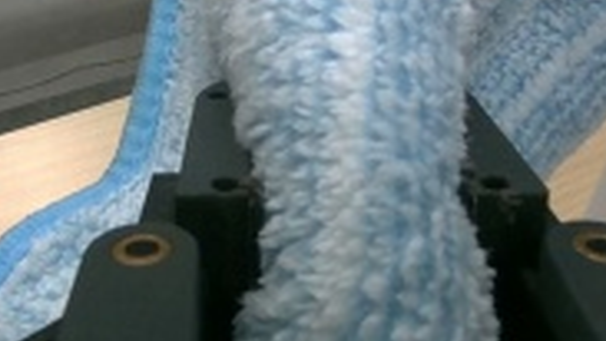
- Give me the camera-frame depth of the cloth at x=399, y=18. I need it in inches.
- about 3.4 inches
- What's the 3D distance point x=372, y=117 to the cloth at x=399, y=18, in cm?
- about 1.4 centimeters
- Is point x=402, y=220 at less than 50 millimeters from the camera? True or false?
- false
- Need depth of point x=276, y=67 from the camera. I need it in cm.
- about 8.5 centimeters
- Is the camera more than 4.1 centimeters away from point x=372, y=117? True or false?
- true
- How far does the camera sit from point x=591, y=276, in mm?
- about 70 millimeters
